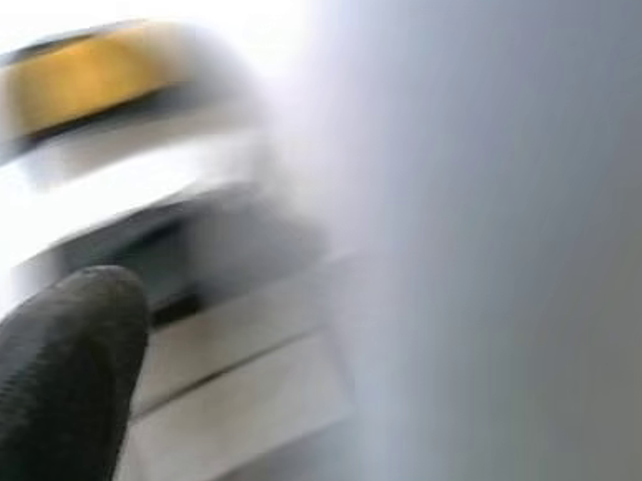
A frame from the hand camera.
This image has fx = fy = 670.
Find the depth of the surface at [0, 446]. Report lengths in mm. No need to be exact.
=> About 64 millimeters
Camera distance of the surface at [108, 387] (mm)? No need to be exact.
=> About 81 millimeters
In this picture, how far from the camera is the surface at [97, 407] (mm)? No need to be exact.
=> About 78 millimeters
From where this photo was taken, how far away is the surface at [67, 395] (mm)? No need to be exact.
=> About 74 millimeters
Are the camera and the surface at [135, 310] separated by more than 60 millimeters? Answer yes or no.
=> Yes
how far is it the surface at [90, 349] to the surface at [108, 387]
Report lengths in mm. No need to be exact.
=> About 5 millimeters
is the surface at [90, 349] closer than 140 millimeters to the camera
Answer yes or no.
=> Yes
